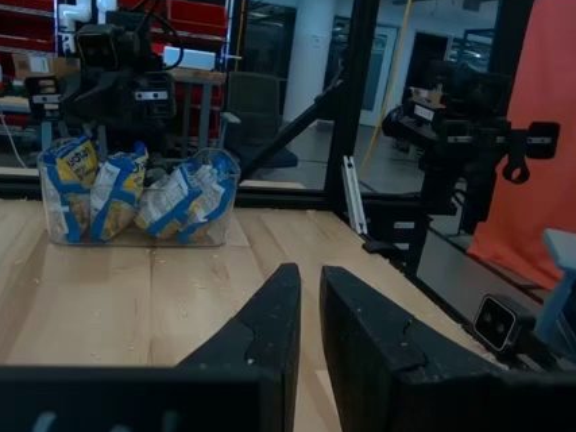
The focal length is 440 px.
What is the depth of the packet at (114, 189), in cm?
50.6
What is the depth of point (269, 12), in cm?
467.8
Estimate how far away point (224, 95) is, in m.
3.48
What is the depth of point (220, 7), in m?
4.68
